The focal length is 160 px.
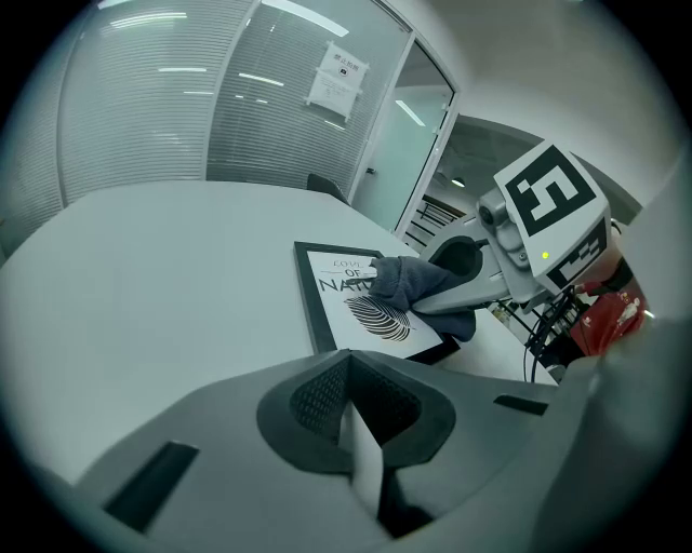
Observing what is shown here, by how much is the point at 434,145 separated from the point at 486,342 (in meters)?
2.354

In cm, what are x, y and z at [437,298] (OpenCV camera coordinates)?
(9.1, 2.6, 15.0)

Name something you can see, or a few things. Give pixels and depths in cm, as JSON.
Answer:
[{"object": "cloth", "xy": [406, 280], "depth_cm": 14.8}]

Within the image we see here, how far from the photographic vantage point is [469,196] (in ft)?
9.748

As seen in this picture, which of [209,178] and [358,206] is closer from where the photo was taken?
[209,178]

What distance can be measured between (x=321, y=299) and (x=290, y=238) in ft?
0.456

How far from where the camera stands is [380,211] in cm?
215.9

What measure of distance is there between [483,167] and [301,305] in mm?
4479

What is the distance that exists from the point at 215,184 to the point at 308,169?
0.806m

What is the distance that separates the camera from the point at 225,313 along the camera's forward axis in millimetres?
113

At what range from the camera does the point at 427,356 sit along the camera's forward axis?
0.137 metres

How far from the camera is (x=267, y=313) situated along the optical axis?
129 millimetres

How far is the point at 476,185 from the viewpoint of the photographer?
2.802 m

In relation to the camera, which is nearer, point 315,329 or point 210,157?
point 315,329

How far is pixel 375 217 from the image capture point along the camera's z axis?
2218mm

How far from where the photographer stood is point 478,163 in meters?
2.566

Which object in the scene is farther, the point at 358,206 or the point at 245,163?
the point at 358,206

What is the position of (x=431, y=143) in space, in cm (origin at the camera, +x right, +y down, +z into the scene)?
(106.1, -160.7, 156.7)
